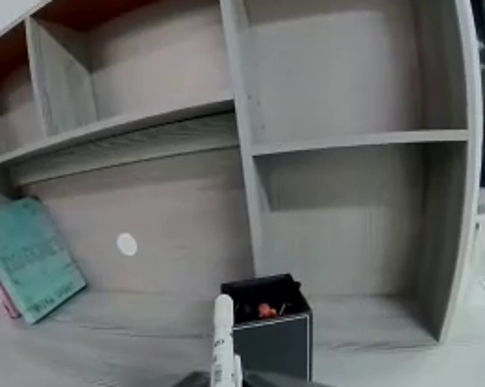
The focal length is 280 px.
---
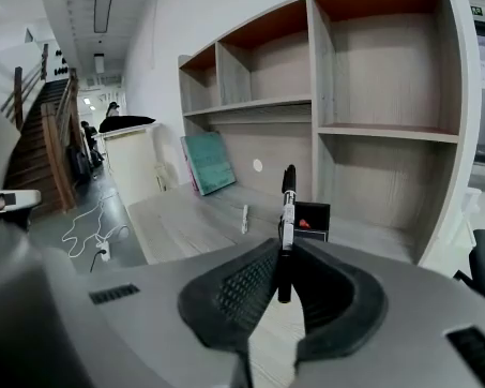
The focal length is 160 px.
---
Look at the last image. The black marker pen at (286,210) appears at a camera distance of 0.119 metres.
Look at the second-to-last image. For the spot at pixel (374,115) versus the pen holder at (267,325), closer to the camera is the pen holder at (267,325).
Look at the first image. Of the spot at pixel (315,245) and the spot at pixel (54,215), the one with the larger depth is the spot at pixel (54,215).
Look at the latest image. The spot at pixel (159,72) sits 1.120 metres from the camera.
